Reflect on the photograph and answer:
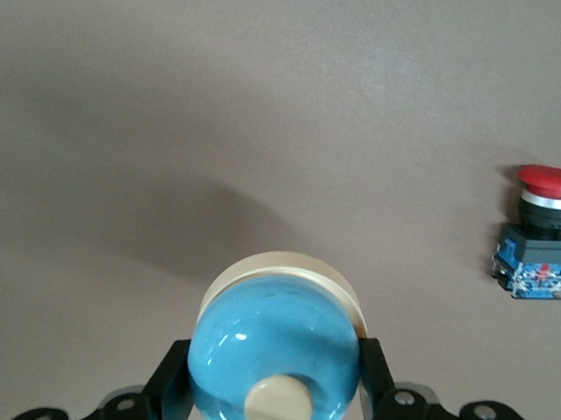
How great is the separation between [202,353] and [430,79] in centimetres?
19.1

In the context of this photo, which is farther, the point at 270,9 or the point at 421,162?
the point at 421,162

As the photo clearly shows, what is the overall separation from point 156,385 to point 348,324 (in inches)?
2.41

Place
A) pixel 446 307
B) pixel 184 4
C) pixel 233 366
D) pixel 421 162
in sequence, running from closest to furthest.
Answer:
pixel 233 366 → pixel 184 4 → pixel 421 162 → pixel 446 307

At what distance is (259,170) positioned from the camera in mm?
251

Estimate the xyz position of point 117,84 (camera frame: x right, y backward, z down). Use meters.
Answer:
(-0.089, -0.237, -0.069)

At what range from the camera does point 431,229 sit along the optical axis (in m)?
0.262

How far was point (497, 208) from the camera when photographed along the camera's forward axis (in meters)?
0.259

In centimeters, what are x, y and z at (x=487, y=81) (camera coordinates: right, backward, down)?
(11.9, -23.6, -7.4)

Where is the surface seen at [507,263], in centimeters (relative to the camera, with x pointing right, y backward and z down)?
(13.9, -25.3, 3.3)

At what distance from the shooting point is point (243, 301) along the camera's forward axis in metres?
0.135

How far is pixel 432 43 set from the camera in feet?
0.757

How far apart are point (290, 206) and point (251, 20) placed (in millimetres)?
106

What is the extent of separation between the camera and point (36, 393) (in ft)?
0.967

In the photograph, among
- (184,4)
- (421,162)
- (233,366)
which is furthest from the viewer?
(421,162)

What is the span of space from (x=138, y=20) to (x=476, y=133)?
0.658 ft

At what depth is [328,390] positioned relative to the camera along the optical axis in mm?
130

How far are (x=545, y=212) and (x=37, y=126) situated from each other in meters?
0.291

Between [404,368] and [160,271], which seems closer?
[160,271]

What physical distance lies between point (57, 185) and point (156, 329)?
0.354ft

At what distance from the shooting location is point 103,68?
0.234m

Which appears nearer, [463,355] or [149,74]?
[149,74]

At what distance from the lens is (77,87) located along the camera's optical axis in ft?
0.778
